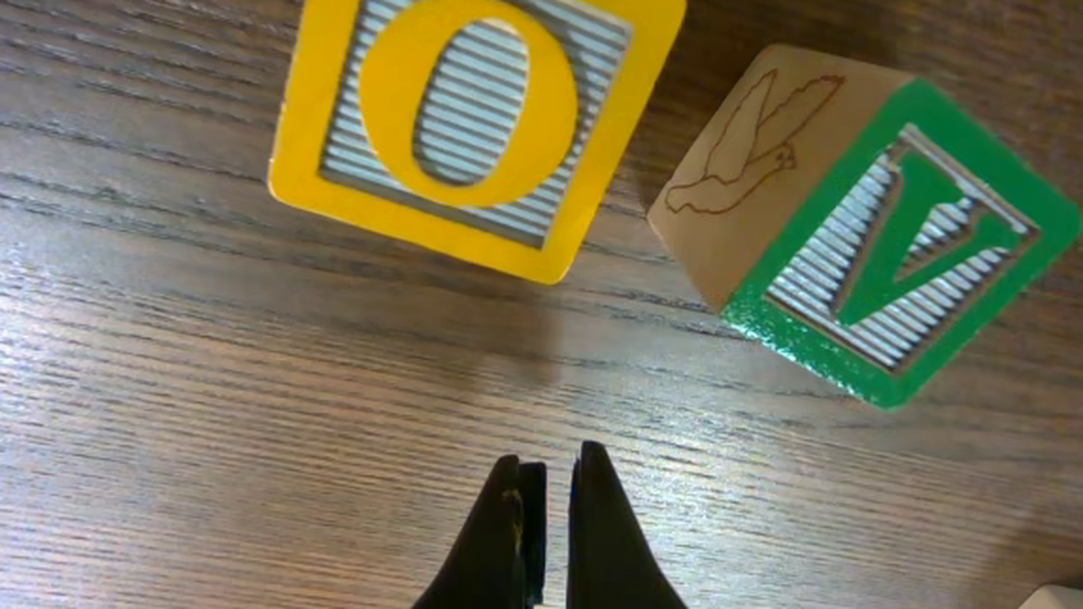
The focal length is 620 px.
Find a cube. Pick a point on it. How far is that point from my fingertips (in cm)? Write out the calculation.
Where the fingertips would meet: pixel (528, 487), depth ≈ 9.5 cm
Cube: pixel (859, 225), depth ≈ 6.3 cm
Forward = object depth - fingertip depth = 6.3 - 9.5 = -3.2 cm
Right of the fingertips ≈ 3.5 cm
Down from the fingertips ≈ -3.8 cm
Straight-line distance = √(forward² + right² + down²) = √((-3.2)² + 3.5² + (-3.8)²) = 6.1 cm
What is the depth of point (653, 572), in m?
0.06
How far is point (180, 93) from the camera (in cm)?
8.1
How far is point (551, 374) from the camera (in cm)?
10.5
